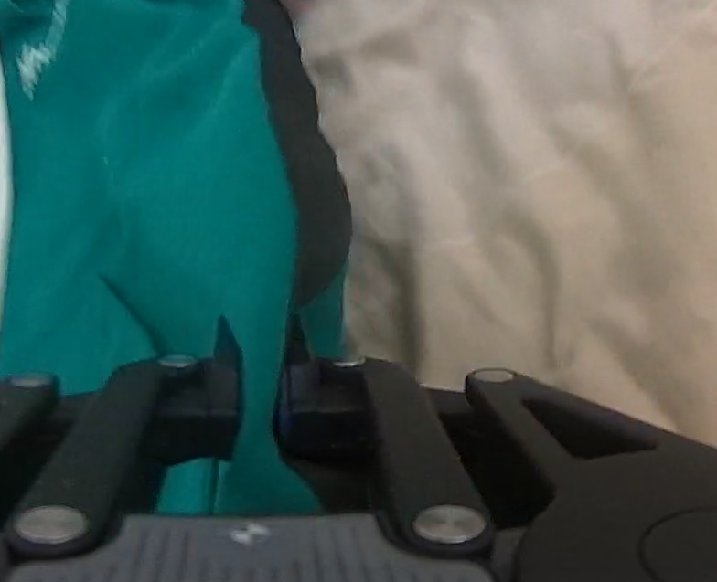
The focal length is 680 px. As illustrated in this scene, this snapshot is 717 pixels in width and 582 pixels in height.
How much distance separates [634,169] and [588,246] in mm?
30

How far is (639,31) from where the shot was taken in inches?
8.94

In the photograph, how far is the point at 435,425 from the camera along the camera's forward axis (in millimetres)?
86

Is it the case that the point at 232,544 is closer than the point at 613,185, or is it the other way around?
the point at 232,544

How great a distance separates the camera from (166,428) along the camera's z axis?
0.096 meters

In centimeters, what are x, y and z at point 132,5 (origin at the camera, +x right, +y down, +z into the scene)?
(-12.3, -15.5, 33.4)

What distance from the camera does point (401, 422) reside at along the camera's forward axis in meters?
0.086

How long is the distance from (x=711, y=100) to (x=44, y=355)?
0.316 m

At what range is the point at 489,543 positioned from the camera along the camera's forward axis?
0.205 feet

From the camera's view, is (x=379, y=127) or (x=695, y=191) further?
(x=379, y=127)

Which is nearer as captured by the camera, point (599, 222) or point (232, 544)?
point (232, 544)

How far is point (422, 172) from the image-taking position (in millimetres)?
264

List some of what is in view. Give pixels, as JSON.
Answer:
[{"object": "black side panel", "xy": [315, 187]}]

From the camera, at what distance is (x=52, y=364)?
1.024 feet

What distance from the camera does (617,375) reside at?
188mm

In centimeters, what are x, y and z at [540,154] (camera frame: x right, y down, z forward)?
(6.7, -4.7, 23.8)

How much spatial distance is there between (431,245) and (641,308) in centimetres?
8.4

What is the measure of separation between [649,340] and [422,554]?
14.7 centimetres
